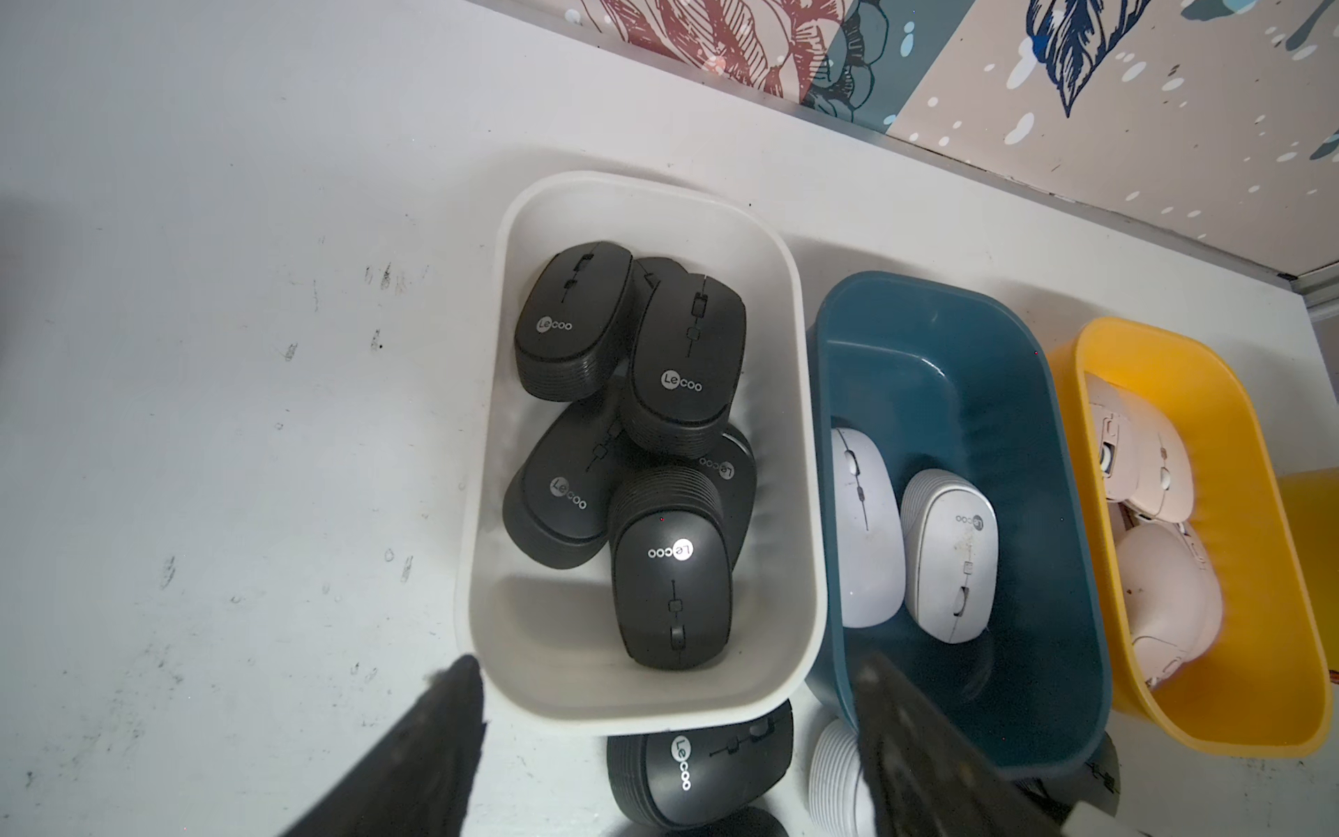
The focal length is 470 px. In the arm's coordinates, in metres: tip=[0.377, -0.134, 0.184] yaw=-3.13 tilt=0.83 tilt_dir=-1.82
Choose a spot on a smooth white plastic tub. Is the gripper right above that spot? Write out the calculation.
Smooth white plastic tub: pixel (537, 626)
Going straight down, the gripper lands at: (578, 614)
Gap right in the picture ≈ -0.021 m
Gap up in the picture ≈ -0.005 m
Picture right, in the arm's axes = (cos(yaw), sin(yaw)) = (cos(-3.13), sin(-3.13)) = (-1.000, -0.012)
Picture up, in the arm's axes = (-sin(yaw), cos(yaw)) = (0.012, -1.000)
Move = gap right × picture right + gap up × picture up = -0.021 × (-1.000, -0.012) + (-0.005) × (0.012, -1.000) = (0.021, 0.005) m
Goal = tip + move = (0.377, -0.134) + (0.021, 0.005) = (0.398, -0.129) m
Length of the move = √(0.021² + 0.005²) = 0.022 m
Lined up (within 0.02 m)? 0.022 ≥ 0.02, so no
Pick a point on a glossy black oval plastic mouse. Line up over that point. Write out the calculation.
Glossy black oval plastic mouse: pixel (685, 361)
Going straight down, the gripper lands at: (578, 614)
Gap right in the picture ≈ 0.040 m
Gap up in the picture ≈ 0.115 m
Picture right, in the arm's axes = (cos(yaw), sin(yaw)) = (cos(-3.13), sin(-3.13)) = (-1.000, -0.012)
Picture up, in the arm's axes = (-sin(yaw), cos(yaw)) = (0.012, -1.000)
Move = gap right × picture right + gap up × picture up = 0.040 × (-1.000, -0.012) + 0.115 × (0.012, -1.000) = (-0.039, -0.115) m
Goal = tip + move = (0.377, -0.134) + (-0.039, -0.115) = (0.338, -0.249) m
Length of the move = √((-0.039)² + (-0.115)²) = 0.121 m
Lined up before moving (within 0.02 m)? 0.121 ≥ 0.02, so no
